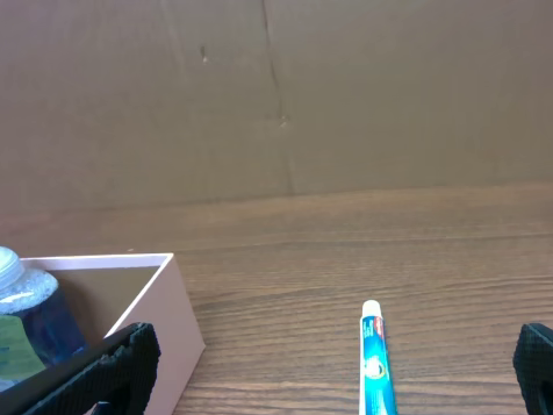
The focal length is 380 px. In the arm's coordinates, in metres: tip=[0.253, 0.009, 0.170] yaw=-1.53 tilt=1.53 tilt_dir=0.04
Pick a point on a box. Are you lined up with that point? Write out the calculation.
Box: at (123, 290)
Where the gripper would land if it went straight down: below the image
Offset right in the image ≈ -0.193 m
Offset up in the image ≈ 0.188 m
Image right, in the arm's axes = (cos(yaw), sin(yaw)) = (cos(-1.53), sin(-1.53)) = (0.041, -0.999)
Image up, in the arm's axes = (-sin(yaw), cos(yaw)) = (0.999, 0.041)
Move = offset right × image right + offset up × image up = -0.193 × (0.041, -0.999) + 0.188 × (0.999, 0.041) = (0.180, 0.201) m
New position = tip + move = (0.253, 0.009) + (0.180, 0.201) = (0.433, 0.210) m
Distance to move = √(0.180² + 0.201²) = 0.270 m
Lined up (within 0.02 m)? 0.270 ≥ 0.02, so no
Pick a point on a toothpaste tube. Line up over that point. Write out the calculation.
Toothpaste tube: at (376, 390)
Where the gripper would land if it went straight down: below the image
Offset right in the image ≈ 0.017 m
Offset up in the image ≈ 0.115 m
Image right, in the arm's axes = (cos(yaw), sin(yaw)) = (cos(-1.53), sin(-1.53)) = (0.041, -0.999)
Image up, in the arm's axes = (-sin(yaw), cos(yaw)) = (0.999, 0.041)
Move = offset right × image right + offset up × image up = 0.017 × (0.041, -0.999) + 0.115 × (0.999, 0.041) = (0.116, -0.012) m
New position = tip + move = (0.253, 0.009) + (0.116, -0.012) = (0.369, -0.003) m
Distance to move = √(0.116² + (-0.012)²) = 0.117 m
Lined up before the move (within 0.02 m)? 0.117 ≥ 0.02, so no
